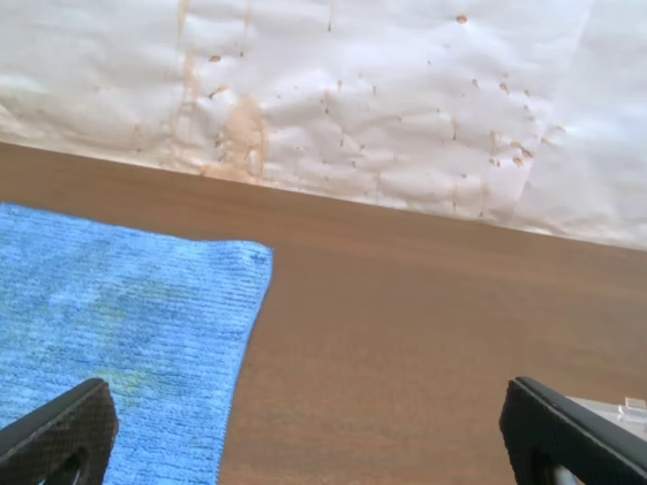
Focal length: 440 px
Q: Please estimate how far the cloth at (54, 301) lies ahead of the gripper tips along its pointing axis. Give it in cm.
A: 21.4 centimetres.
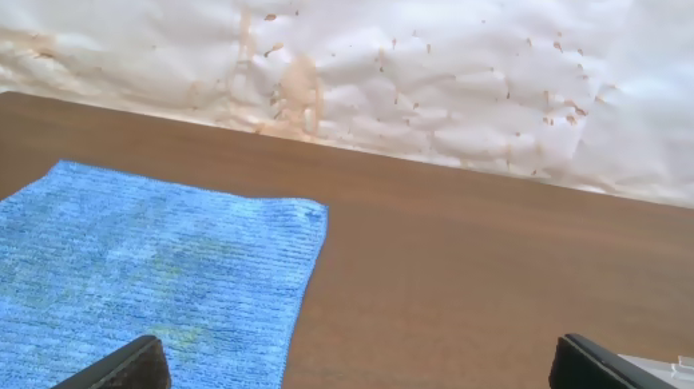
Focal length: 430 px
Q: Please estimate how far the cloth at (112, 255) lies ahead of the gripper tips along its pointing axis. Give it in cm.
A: 21.8 centimetres.
